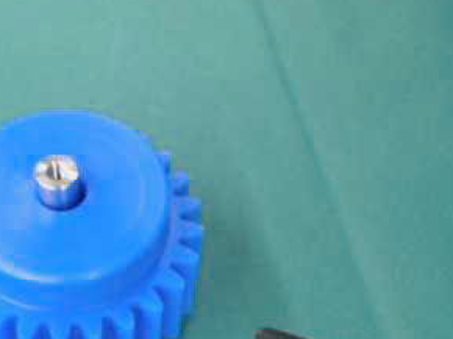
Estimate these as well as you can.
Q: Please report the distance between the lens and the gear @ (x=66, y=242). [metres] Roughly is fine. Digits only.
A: 0.27
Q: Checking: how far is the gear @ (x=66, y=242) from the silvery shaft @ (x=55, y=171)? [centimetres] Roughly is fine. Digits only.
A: 2
